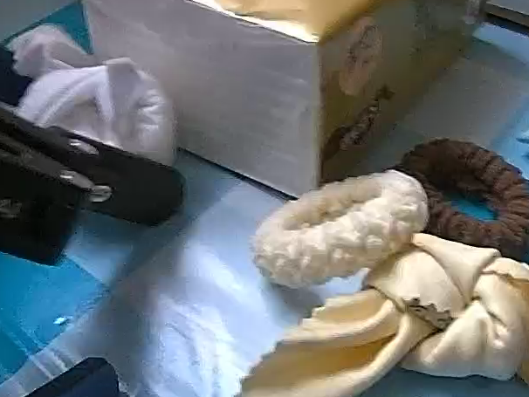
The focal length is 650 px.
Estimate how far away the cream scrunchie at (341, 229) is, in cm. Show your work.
Real size ≈ 4.6 cm
Edge pixels: (256, 262), (424, 195)
Apparent size = √((424 − 256)² + (262 − 195)²) = 181 px
Depth = focal length × real size / apparent size = 650 × 4.6 / 181 = 16.5 cm
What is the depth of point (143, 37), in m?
0.194
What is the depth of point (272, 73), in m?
0.173
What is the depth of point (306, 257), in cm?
15.8
